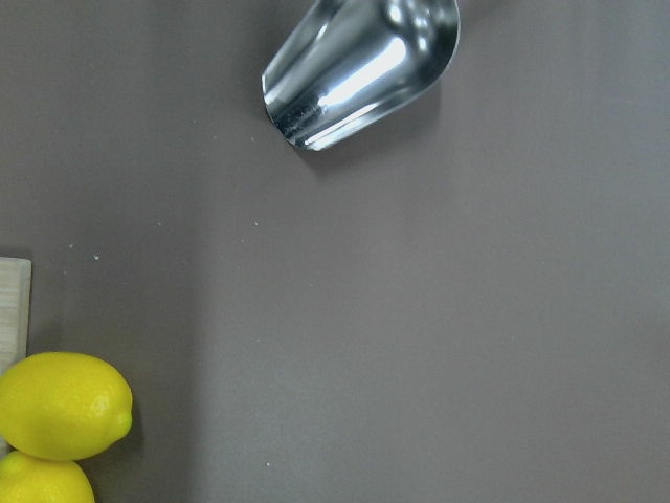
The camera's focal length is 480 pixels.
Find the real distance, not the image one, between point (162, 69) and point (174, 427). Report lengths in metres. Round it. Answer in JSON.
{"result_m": 0.27}

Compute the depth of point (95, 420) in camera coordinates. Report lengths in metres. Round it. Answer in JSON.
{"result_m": 0.30}

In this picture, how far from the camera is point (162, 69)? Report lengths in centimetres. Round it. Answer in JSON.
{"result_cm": 36}

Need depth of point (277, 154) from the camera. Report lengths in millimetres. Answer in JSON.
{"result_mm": 366}

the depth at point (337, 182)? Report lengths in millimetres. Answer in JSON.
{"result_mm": 370}

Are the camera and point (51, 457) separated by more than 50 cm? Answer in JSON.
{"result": false}

